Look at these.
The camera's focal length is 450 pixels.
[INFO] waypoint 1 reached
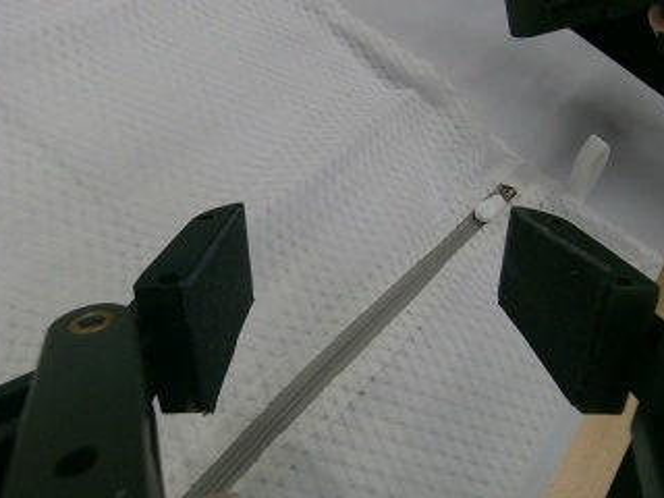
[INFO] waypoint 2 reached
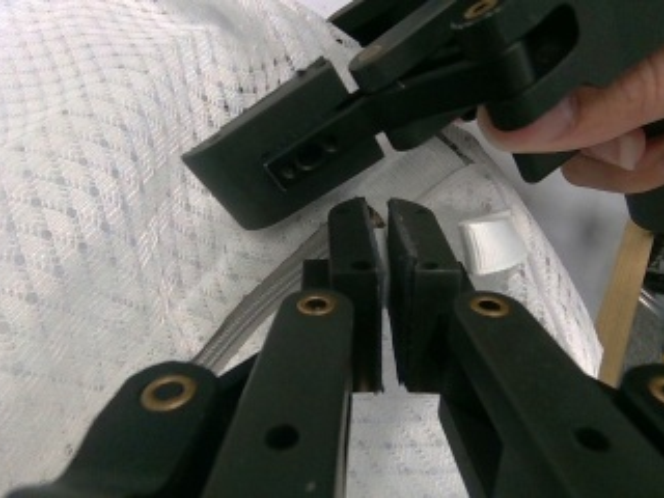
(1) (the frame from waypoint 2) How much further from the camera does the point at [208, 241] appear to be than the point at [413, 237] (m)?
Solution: Approx. 0.045 m
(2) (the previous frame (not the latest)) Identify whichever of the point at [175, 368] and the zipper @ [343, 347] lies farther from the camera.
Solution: The zipper @ [343, 347]
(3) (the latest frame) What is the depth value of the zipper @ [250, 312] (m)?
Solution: Approx. 0.121 m
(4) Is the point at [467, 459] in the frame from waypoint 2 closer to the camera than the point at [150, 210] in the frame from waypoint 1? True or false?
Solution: True
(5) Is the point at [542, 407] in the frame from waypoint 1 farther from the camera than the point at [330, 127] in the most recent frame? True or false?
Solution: True
